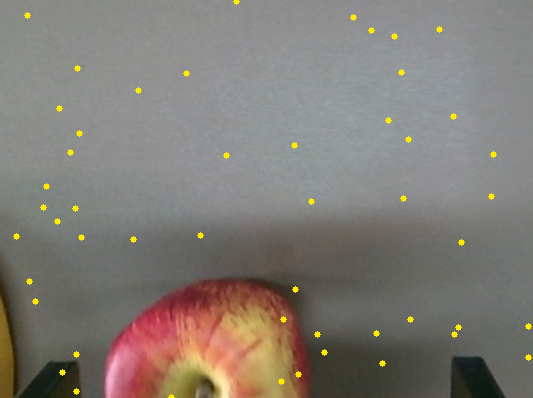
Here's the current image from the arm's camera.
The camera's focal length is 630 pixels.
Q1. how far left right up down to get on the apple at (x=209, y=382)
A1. Left 2.4 centimeters, down 2.8 centimeters.

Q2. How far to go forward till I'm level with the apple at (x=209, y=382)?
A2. 5.1 centimeters.

